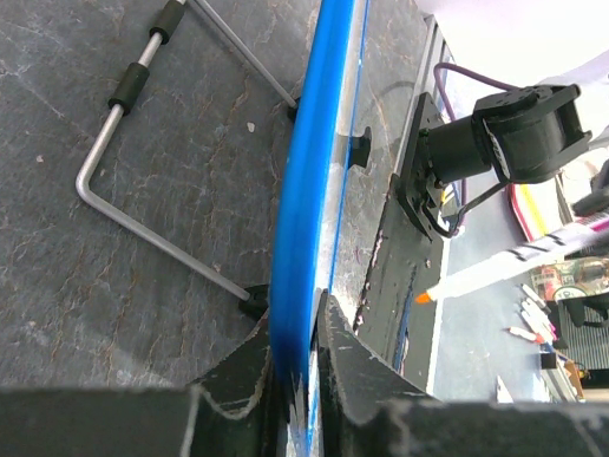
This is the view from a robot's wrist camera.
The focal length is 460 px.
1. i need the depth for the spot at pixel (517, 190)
Roughly 0.828 meters from the viewpoint.
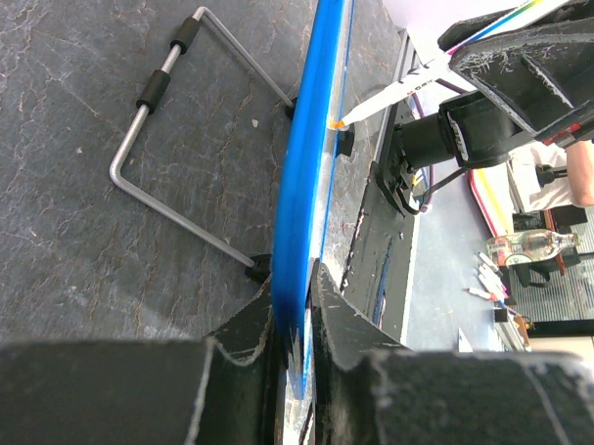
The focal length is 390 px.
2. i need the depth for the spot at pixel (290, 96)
Roughly 0.338 meters from the viewpoint.
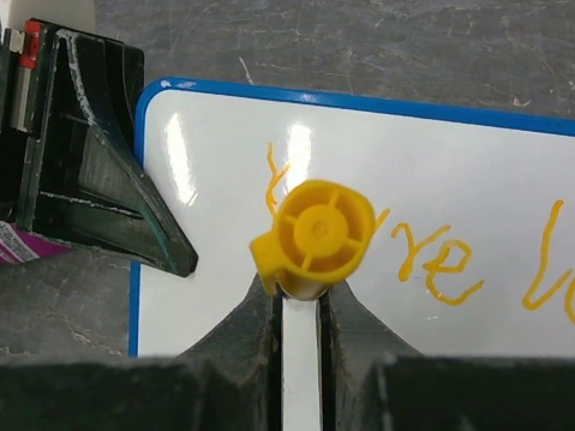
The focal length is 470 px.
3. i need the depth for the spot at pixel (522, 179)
Roughly 0.175 meters from the viewpoint.
